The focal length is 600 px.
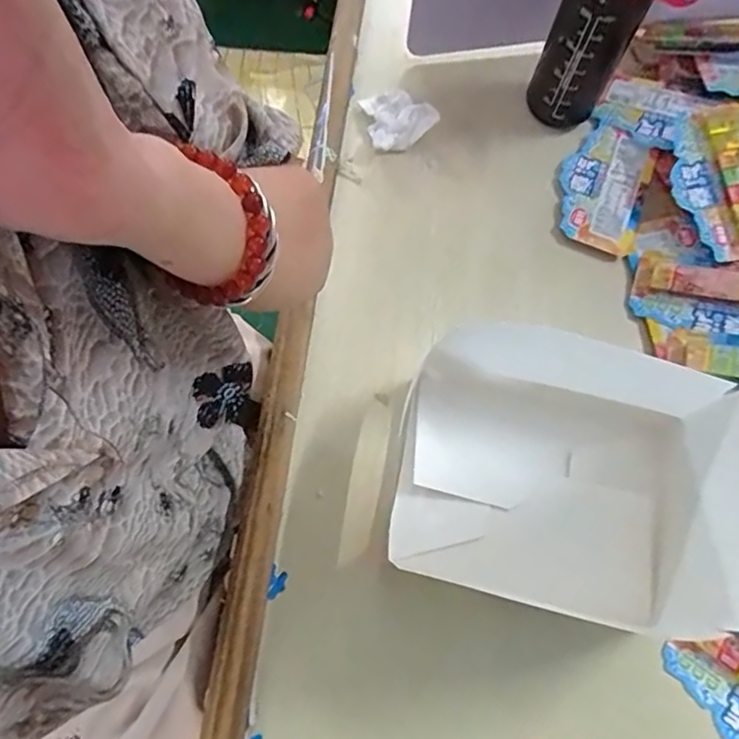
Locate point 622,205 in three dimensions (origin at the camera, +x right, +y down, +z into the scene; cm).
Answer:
(23.5, -15.2, 55.2)

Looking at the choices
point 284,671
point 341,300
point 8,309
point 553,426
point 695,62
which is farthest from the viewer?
point 695,62

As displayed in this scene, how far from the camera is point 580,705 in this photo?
16.26 inches

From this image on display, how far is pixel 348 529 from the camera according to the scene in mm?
448

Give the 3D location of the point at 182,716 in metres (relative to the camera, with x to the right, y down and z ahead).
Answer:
(-0.133, 0.247, 0.425)

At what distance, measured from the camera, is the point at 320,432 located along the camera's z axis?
471 mm

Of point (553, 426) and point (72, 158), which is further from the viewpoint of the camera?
point (553, 426)

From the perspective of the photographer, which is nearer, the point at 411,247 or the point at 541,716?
the point at 541,716

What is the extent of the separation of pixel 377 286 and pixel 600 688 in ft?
1.158

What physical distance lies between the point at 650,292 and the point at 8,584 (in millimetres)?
505

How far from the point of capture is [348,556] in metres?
0.441

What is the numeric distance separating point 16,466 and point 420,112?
496 mm

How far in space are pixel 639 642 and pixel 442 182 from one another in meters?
0.422

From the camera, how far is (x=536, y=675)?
0.415 metres

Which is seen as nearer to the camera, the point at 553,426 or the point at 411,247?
the point at 553,426

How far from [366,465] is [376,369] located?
8.1 centimetres

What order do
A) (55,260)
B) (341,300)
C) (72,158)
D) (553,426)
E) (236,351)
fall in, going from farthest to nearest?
(341,300) > (553,426) > (236,351) > (55,260) > (72,158)

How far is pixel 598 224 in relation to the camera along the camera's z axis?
54.6 cm

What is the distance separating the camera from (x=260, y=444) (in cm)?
45.8

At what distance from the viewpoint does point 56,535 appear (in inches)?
9.26

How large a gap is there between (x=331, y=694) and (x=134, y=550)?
19.9 cm

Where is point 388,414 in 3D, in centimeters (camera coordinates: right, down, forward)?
(1.6, 3.6, 48.4)

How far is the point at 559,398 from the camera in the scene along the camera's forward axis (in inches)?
18.59
